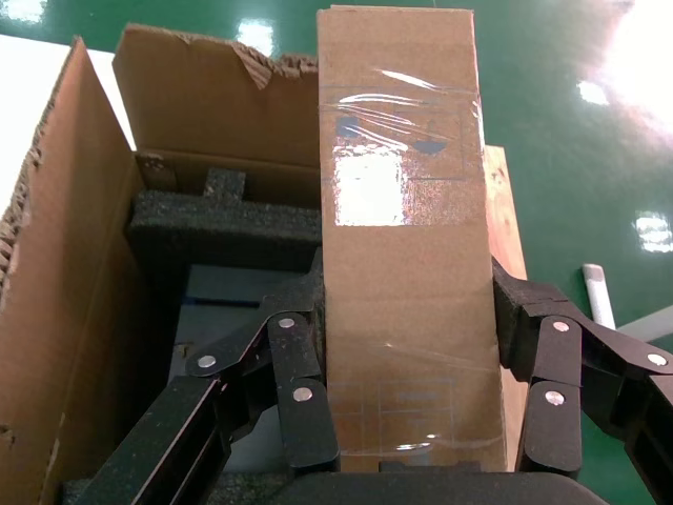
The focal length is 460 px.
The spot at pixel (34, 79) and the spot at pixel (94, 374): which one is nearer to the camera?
The spot at pixel (94, 374).
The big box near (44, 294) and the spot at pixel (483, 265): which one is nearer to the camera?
The spot at pixel (483, 265).
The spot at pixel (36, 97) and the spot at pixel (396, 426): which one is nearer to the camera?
The spot at pixel (396, 426).
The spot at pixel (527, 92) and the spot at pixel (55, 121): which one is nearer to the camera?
The spot at pixel (55, 121).
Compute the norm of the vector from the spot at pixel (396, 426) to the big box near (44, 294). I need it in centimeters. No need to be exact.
29 cm.
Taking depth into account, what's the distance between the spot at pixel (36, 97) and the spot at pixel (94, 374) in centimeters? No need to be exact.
32 cm.
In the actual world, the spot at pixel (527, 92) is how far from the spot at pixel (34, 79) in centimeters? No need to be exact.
151 cm.
